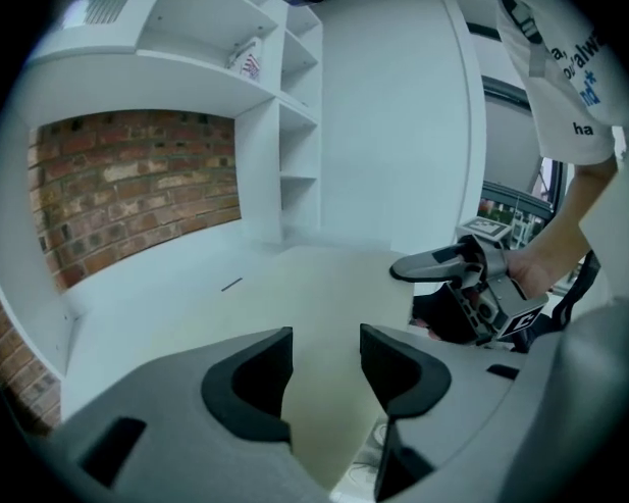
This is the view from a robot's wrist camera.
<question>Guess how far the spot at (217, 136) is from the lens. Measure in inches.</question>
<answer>Roughly 19.3 inches</answer>
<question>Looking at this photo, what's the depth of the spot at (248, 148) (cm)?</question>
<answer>Roughly 47.8 centimeters</answer>
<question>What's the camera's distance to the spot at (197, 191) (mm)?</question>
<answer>Roughly 498 millimeters</answer>
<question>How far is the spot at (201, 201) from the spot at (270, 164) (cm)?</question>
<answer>Roughly 32.0 centimeters</answer>
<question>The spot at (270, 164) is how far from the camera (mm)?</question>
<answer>Roughly 461 millimeters</answer>
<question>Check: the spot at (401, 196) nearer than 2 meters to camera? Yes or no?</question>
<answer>Yes</answer>
